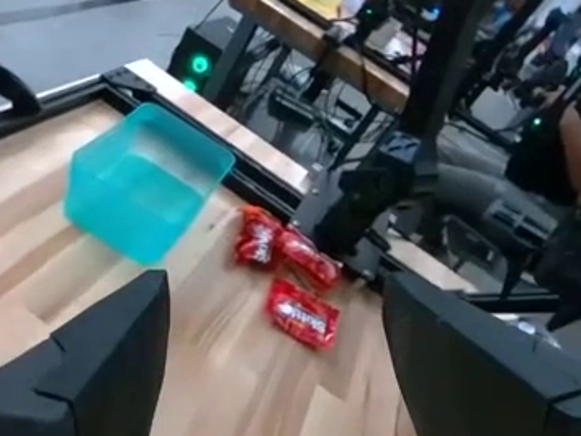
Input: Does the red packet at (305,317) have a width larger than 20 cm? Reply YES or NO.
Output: NO
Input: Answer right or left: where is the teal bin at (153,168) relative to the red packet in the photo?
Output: left
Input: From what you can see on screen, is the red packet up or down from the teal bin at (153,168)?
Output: down
